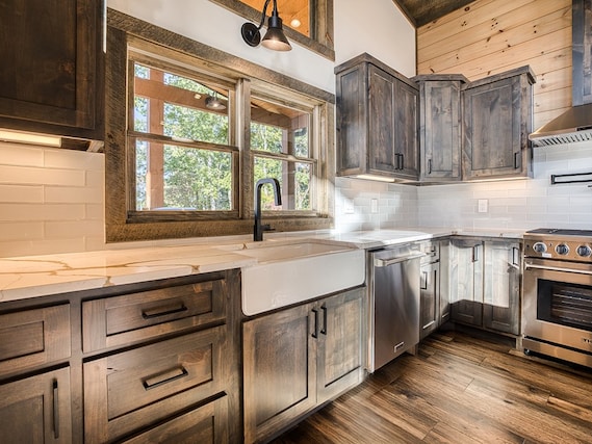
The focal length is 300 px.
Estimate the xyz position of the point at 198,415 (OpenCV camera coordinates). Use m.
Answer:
(-0.37, 0.74, 1.17)

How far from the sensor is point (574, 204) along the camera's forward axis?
2.51m

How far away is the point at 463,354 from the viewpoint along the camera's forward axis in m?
2.33

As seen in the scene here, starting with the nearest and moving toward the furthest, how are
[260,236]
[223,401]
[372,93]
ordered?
1. [223,401]
2. [260,236]
3. [372,93]

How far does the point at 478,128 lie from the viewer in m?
2.80

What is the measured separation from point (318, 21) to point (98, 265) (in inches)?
98.2

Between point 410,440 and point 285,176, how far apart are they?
1.86 m

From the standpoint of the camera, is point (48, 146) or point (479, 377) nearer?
point (48, 146)

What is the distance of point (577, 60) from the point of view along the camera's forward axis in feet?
7.70

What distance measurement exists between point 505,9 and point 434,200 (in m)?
1.97

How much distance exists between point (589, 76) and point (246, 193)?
112 inches

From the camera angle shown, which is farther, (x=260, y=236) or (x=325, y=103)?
(x=325, y=103)

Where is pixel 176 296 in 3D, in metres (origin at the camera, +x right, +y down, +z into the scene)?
(-0.43, 0.27, 1.11)

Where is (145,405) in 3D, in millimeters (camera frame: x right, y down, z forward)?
(-512, 624, 1056)

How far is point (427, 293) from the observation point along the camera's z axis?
93.9 inches

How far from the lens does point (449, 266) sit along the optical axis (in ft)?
8.71

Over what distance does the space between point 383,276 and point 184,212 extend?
1298 millimetres

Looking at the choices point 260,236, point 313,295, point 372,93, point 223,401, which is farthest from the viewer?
point 372,93

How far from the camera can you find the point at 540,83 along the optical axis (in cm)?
269

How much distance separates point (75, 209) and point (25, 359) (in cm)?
80

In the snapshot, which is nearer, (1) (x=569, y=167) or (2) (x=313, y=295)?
(2) (x=313, y=295)

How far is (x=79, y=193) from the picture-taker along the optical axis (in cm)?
147

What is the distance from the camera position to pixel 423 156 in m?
2.94
